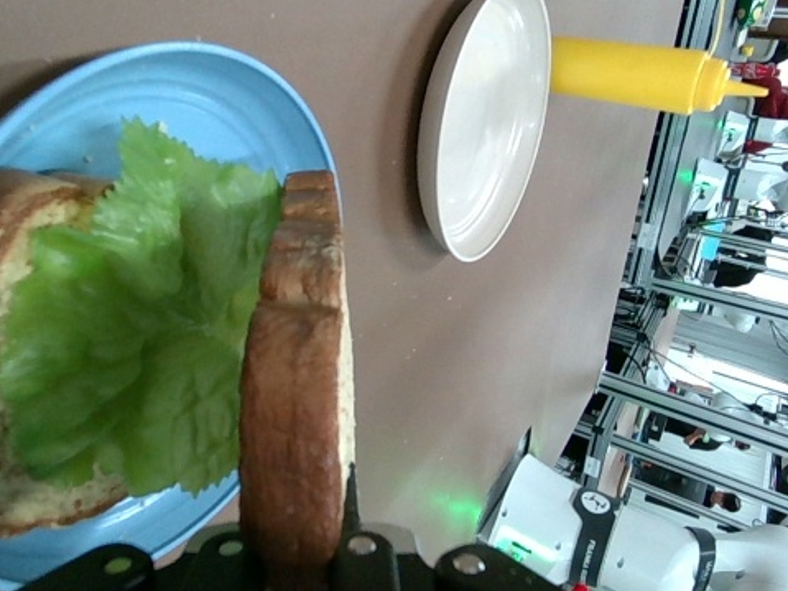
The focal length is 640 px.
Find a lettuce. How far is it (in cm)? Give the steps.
Pixel: (125, 323)
Edge pixels: (105, 470), (162, 134)
Span in the image = sqrt((162 - 105)^2 + (470 - 134)^2) = 341 px
Actual span ≈ 10.5 cm
Distance = focal length * actual span / span in the image = 640 * 10.5 / 341 = 19.7 cm
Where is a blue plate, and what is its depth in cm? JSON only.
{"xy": [221, 101], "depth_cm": 25.0}
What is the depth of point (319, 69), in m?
0.314
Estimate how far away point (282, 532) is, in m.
0.106
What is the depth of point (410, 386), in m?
0.520
